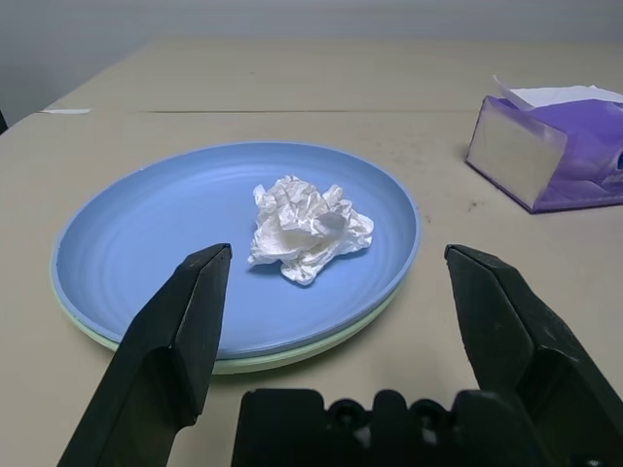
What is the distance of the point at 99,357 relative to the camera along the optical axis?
0.168 m

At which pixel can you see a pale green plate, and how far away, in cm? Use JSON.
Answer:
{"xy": [244, 363], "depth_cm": 14.2}

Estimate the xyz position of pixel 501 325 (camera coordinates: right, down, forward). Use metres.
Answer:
(0.044, 0.021, 0.088)

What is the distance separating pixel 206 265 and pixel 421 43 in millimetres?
960

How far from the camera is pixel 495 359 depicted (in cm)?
9.0

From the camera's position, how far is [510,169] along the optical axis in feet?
0.978

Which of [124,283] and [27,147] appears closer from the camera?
[124,283]

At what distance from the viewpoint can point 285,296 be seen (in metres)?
0.186

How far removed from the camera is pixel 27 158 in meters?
0.339

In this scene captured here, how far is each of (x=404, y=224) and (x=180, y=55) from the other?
0.697 m

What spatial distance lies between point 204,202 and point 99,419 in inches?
8.15

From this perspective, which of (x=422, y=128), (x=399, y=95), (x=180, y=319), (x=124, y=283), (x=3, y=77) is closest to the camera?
(x=180, y=319)

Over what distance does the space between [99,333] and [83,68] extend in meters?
1.354

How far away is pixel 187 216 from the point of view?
24.7 centimetres

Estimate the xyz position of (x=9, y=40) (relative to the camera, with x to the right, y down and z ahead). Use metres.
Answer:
(-0.935, -0.595, 1.177)

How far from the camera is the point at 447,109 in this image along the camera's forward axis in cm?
48.4

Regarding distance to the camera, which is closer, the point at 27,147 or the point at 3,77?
the point at 27,147

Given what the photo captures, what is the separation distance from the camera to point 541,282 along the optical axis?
21.7 cm
